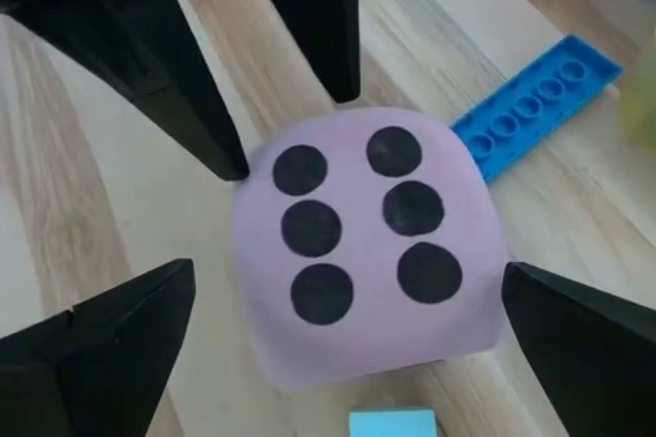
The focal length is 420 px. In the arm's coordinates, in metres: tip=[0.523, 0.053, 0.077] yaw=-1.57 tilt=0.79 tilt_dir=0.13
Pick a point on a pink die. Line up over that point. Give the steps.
Pink die: at (370, 249)
Where the gripper would land: (355, 282)
Offset right in the image ≈ 0.004 m
Offset up in the image ≈ 0.009 m
Image right, in the arm's axes = (cos(yaw), sin(yaw)) = (cos(-1.57), sin(-1.57)) = (0.001, -1.000)
Image up, in the arm's axes = (-sin(yaw), cos(yaw)) = (1.000, 0.001)
Move = offset right · image right + offset up · image up = 0.004 · (0.001, -1.000) + 0.009 · (1.000, 0.001) = (0.009, -0.004) m
Target = tip + move = (0.523, 0.053) + (0.009, -0.004) = (0.532, 0.049) m
Distance to move = √(0.009² + (-0.004)²) = 0.010 m
Lined up before the move (within 0.02 m)? 0.010 < 0.02, so yes
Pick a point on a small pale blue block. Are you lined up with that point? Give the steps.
Small pale blue block: at (390, 418)
Where the gripper would land: (355, 282)
Offset right in the image ≈ 0.009 m
Offset up in the image ≈ -0.036 m
Image right, in the arm's axes = (cos(yaw), sin(yaw)) = (cos(-1.57), sin(-1.57)) = (0.001, -1.000)
Image up, in the arm's axes = (-sin(yaw), cos(yaw)) = (1.000, 0.001)
Move = offset right · image right + offset up · image up = 0.009 · (0.001, -1.000) + (-0.036) · (1.000, 0.001) = (-0.036, -0.009) m
Target = tip + move = (0.523, 0.053) + (-0.036, -0.009) = (0.487, 0.044) m
Distance to move = √((-0.036)² + (-0.009)²) = 0.037 m
Lined up (within 0.02 m)? 0.037 ≥ 0.02, so no
